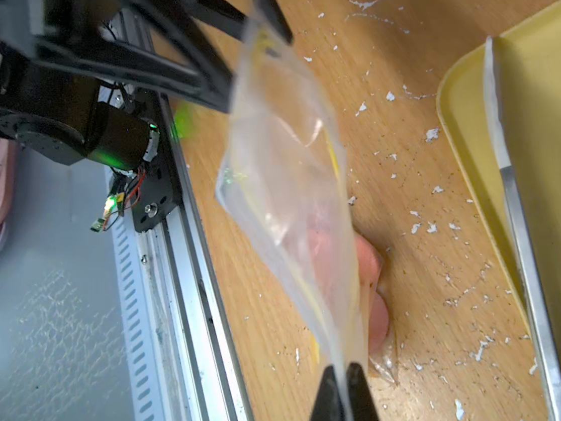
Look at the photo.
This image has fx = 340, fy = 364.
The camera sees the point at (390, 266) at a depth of 23 centimeters.
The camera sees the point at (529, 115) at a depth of 19 centimeters.
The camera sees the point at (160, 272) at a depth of 39 centimeters.
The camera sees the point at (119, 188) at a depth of 45 centimeters.
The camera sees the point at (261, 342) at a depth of 29 centimeters.
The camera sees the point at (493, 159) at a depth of 20 centimeters.
